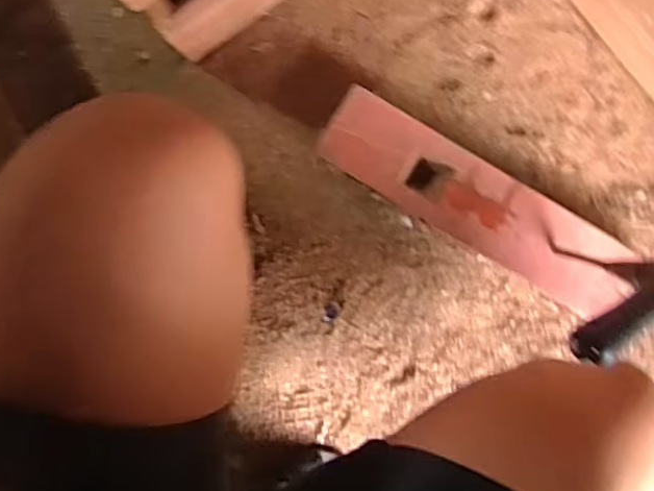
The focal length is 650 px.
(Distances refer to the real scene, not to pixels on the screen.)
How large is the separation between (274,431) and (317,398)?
63mm

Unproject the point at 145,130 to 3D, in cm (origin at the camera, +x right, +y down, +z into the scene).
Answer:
(-10.0, -6.5, 36.5)

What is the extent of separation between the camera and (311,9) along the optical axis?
2.595 feet

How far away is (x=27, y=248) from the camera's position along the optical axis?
0.35 m

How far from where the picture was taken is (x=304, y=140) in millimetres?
795

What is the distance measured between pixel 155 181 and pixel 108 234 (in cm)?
3.7

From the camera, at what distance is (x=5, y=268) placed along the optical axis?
348mm

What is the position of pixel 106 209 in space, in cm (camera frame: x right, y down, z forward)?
(-11.6, -2.1, 35.6)

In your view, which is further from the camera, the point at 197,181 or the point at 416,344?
the point at 416,344

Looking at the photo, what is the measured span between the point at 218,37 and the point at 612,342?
531 mm

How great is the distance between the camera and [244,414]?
818 mm

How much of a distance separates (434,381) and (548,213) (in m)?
0.25

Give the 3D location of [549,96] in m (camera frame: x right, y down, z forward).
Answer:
(0.281, -0.189, 0.787)

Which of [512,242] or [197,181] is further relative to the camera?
[512,242]

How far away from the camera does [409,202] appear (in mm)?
772

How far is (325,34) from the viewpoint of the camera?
2.599ft

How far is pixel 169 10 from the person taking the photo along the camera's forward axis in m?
0.67

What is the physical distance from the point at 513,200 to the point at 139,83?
470mm

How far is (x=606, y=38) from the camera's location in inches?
30.20

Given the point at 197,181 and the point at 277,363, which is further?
the point at 277,363

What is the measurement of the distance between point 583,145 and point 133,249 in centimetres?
62.0
